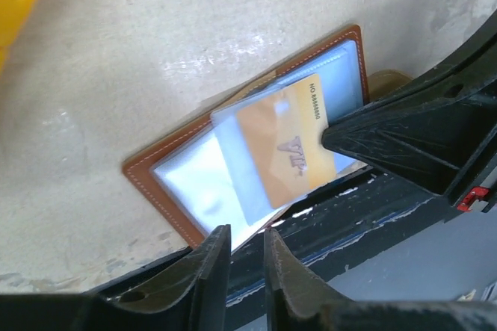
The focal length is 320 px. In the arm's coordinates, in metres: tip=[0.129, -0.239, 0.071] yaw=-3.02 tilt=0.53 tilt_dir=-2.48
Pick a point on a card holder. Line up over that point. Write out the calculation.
Card holder: at (161, 193)
Going straight down, the gripper lands at: (206, 172)
Gap right in the picture ≈ -0.028 m
Gap up in the picture ≈ -0.011 m
Picture right, in the arm's axes = (cos(yaw), sin(yaw)) = (cos(-3.02), sin(-3.02)) = (-0.993, -0.121)
Picture up, in the arm's axes = (-sin(yaw), cos(yaw)) = (0.121, -0.993)
Move = gap right × picture right + gap up × picture up = -0.028 × (-0.993, -0.121) + (-0.011) × (0.121, -0.993) = (0.026, 0.014) m
Target = tip + move = (0.129, -0.239) + (0.026, 0.014) = (0.155, -0.225) m
Distance to move = √(0.026² + 0.014²) = 0.030 m
Already lined up (within 0.02 m)? 0.030 ≥ 0.02, so no
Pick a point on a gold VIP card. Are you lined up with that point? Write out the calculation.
Gold VIP card: at (282, 122)
Going straight down, the gripper lands at: (206, 172)
Gap right in the picture ≈ 0.047 m
Gap up in the picture ≈ 0.024 m
Picture right, in the arm's axes = (cos(yaw), sin(yaw)) = (cos(-3.02), sin(-3.02)) = (-0.993, -0.121)
Picture up, in the arm's axes = (-sin(yaw), cos(yaw)) = (0.121, -0.993)
Move = gap right × picture right + gap up × picture up = 0.047 × (-0.993, -0.121) + 0.024 × (0.121, -0.993) = (-0.044, -0.030) m
Target = tip + move = (0.129, -0.239) + (-0.044, -0.030) = (0.085, -0.269) m
Distance to move = √((-0.044)² + (-0.030)²) = 0.053 m
Lined up (within 0.02 m)? 0.053 ≥ 0.02, so no
